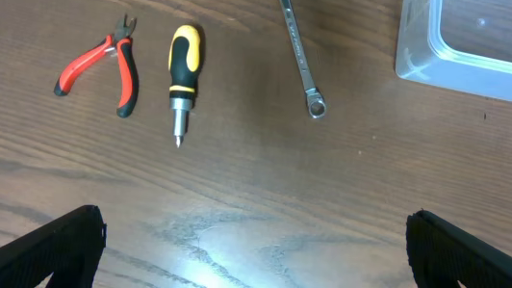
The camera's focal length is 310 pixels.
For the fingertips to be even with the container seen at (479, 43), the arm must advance 10.1 in.
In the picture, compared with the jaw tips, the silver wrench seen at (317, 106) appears higher.
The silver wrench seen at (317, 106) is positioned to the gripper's right.
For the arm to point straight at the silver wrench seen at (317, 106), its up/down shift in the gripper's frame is 2.4 in down.
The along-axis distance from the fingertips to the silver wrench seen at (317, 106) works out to 8.7 in.
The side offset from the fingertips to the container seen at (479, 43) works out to 9.3 in right.
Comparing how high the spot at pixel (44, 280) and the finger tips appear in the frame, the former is lower.
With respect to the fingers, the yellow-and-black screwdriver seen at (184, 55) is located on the left.
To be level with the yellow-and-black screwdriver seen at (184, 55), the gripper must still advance 8.9 in.
